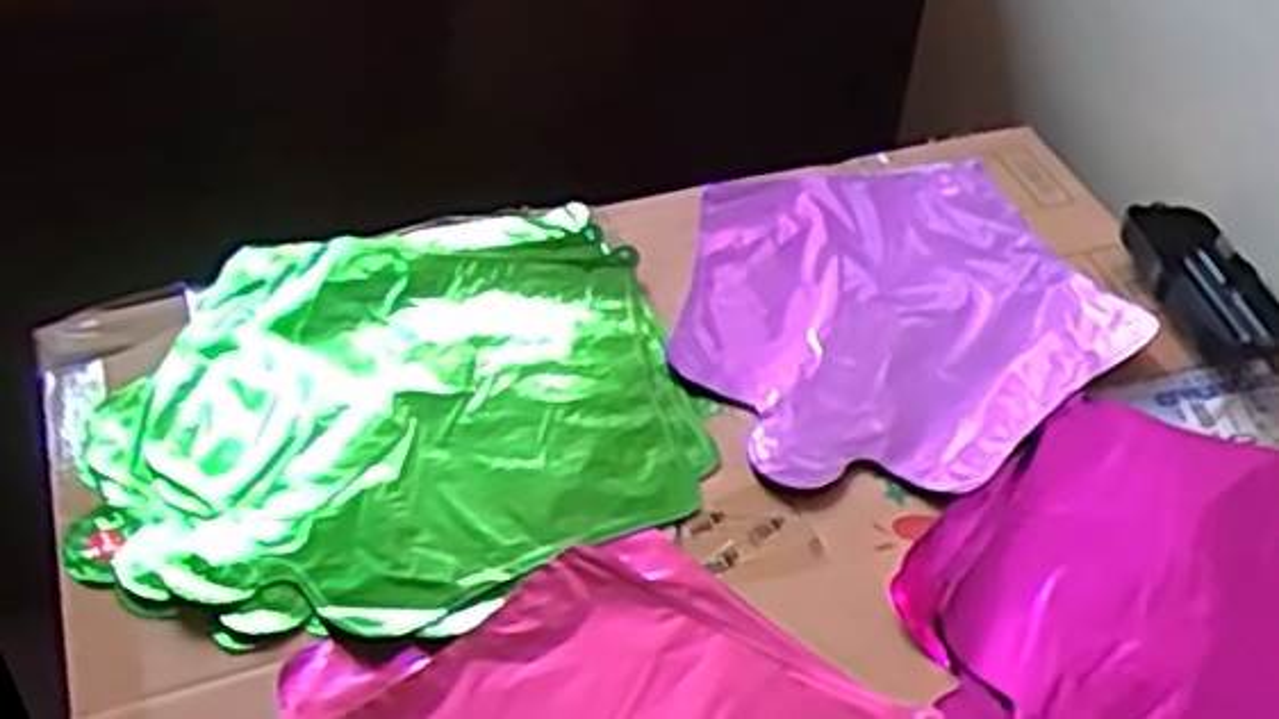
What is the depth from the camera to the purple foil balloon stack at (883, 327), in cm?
67.9
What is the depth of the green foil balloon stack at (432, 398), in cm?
62.1
